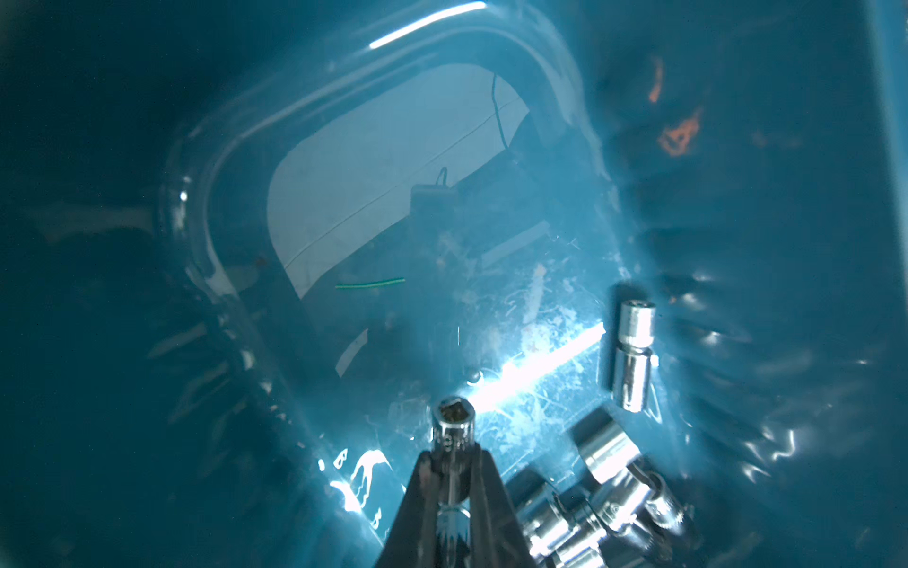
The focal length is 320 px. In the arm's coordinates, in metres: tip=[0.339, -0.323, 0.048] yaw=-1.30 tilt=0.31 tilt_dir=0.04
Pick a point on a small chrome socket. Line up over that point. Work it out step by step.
Small chrome socket: pixel (454, 426)
Spot straight below the gripper: (453, 463)
Offset right in the picture: about -0.001 m
Offset up in the picture: about 0.016 m
Picture right, in the arm's axes = (cos(yaw), sin(yaw)) = (cos(-1.30), sin(-1.30)) = (0.267, -0.964)
Picture up, in the arm's axes = (-sin(yaw), cos(yaw)) = (0.964, 0.267)
Move = offset right * picture right + offset up * picture up = -0.001 * (0.267, -0.964) + 0.016 * (0.964, 0.267) = (0.015, 0.005) m
Goal = tip + move = (0.339, -0.323) + (0.015, 0.005) = (0.354, -0.318) m
Distance to move = sqrt(0.015^2 + 0.005^2) = 0.016 m
Lined up before the move (within 0.02 m)? 0.016 < 0.02, so yes
